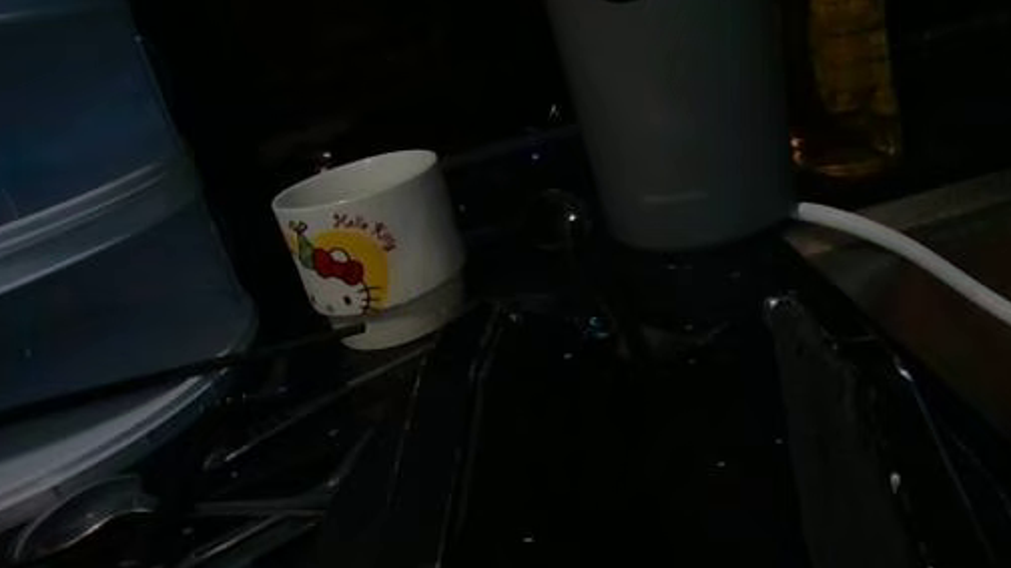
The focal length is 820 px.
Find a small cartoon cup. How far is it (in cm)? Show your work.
Location: (368, 225)
Edge pixels: (302, 278), (454, 227)
Apparent size = √((454 - 302)² + (278 - 227)²) = 160 px
Real size ≈ 7.9 cm
Depth = focal length × real size / apparent size = 820 × 7.9 / 160 = 40.5 cm
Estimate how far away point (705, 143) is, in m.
0.43
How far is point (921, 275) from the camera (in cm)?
46.0
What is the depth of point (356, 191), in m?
0.44
